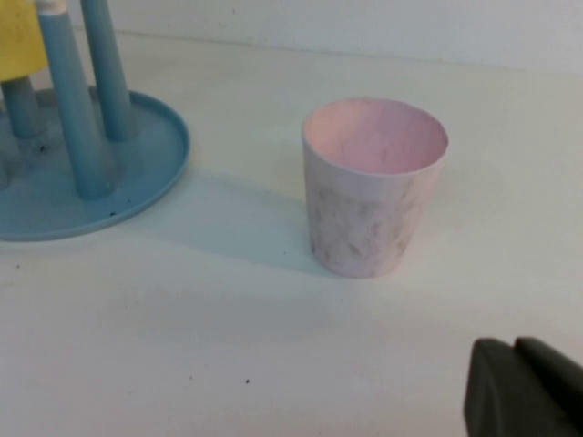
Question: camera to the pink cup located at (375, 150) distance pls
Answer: 34cm

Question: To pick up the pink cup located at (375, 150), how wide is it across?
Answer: 7cm

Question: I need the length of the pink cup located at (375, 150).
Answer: 11cm

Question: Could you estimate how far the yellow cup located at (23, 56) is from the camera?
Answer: 39cm

